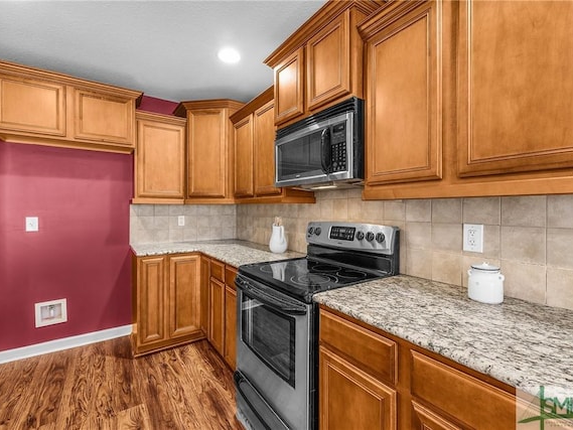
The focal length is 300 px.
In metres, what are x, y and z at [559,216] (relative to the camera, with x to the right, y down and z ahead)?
(1.00, 0.00, 1.06)

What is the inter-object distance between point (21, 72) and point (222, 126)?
1.50 metres

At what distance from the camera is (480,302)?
3.76 feet

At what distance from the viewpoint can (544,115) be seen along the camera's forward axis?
2.78 feet

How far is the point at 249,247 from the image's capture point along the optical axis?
287 cm

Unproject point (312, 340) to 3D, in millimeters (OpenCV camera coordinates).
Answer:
(114, 541, 1276)

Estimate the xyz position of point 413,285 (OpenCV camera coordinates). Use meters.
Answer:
(0.61, 0.34, 1.40)

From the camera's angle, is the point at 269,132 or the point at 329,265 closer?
the point at 329,265

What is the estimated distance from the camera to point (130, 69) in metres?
2.53

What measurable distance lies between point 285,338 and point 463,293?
84cm

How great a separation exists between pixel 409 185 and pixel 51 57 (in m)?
2.78

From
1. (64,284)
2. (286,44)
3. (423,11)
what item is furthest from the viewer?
(64,284)

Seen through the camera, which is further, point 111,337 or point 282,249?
point 111,337

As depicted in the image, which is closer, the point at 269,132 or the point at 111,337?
the point at 269,132

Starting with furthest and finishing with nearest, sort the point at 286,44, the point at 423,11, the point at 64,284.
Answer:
the point at 64,284, the point at 286,44, the point at 423,11

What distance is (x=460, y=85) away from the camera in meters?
1.06

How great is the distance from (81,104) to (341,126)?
224 centimetres

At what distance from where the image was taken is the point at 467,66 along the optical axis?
103 centimetres

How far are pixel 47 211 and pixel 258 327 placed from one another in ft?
7.47

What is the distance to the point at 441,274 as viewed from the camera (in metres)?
1.45

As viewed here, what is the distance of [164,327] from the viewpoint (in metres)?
2.61

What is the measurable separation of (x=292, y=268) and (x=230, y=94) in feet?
6.81

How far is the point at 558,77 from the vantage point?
82 cm
